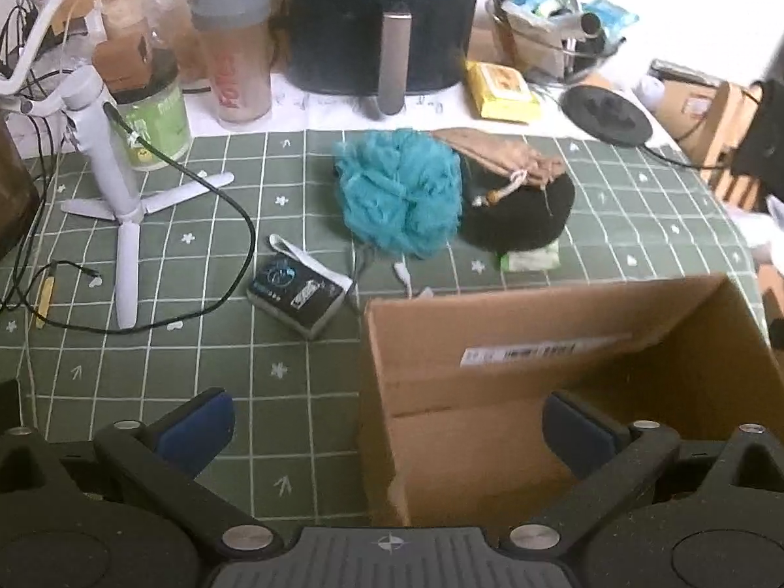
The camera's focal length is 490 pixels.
[request] Drag the shaker bottle near (228, 4) horizontally toward the nearest side edge of the frame. Which of its sides is at the front, left or right?
[reply] left
[request] Seen through the front of a slide of this image, which side holds the shaker bottle near (228, 4), left or right?
[reply] left
